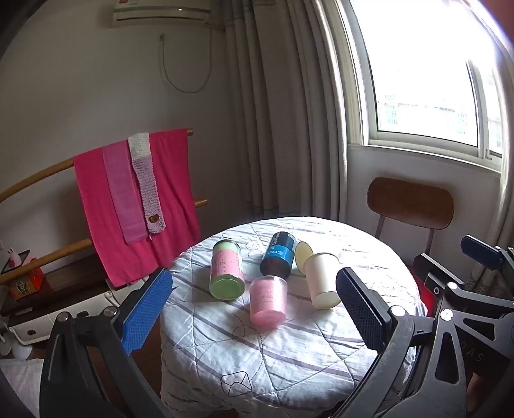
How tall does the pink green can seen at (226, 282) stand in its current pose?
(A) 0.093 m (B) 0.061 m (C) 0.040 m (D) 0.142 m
(B) 0.061 m
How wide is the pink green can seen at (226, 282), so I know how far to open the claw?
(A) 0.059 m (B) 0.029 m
(A) 0.059 m
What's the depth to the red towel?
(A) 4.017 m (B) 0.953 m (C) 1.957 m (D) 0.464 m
(B) 0.953 m
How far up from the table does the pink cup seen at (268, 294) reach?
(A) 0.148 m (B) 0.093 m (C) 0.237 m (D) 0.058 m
(D) 0.058 m
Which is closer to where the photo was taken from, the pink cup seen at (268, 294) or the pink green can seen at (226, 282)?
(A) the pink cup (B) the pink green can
(A) the pink cup
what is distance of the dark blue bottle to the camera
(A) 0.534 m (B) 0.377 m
(B) 0.377 m
